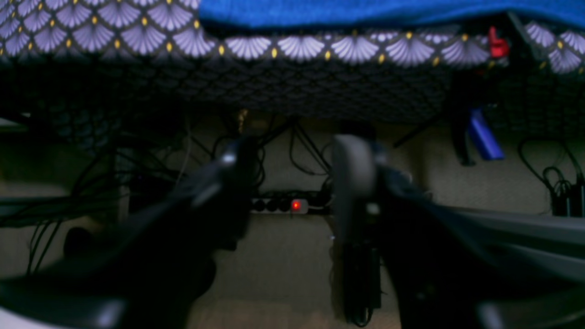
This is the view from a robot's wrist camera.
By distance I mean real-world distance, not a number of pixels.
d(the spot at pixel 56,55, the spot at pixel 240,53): 0.142 metres
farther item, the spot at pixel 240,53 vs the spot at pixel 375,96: the spot at pixel 375,96
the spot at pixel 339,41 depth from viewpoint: 0.178 metres
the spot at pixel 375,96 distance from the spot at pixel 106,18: 0.224 metres
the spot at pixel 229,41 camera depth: 0.181 metres
